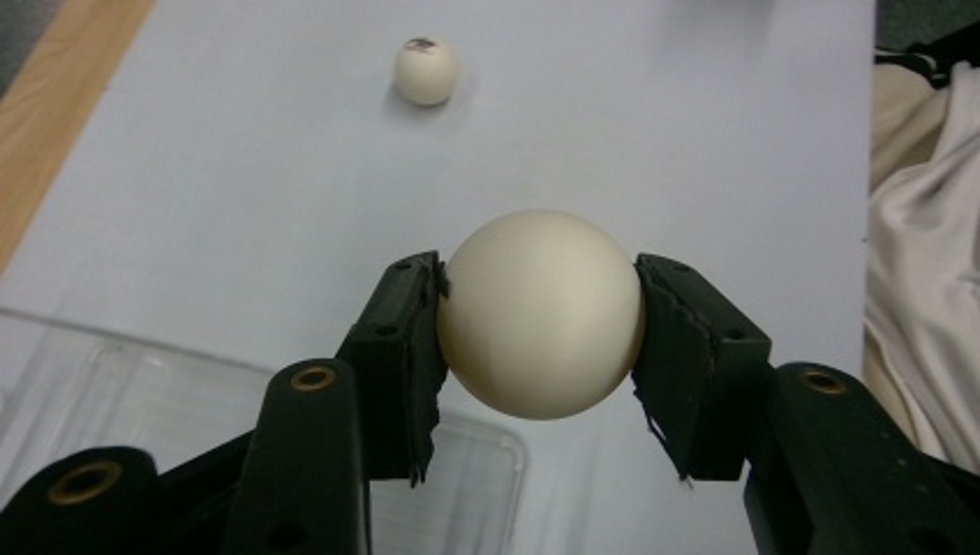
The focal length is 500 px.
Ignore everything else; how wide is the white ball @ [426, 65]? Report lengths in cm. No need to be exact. 4 cm
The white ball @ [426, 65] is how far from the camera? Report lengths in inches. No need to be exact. 12 in
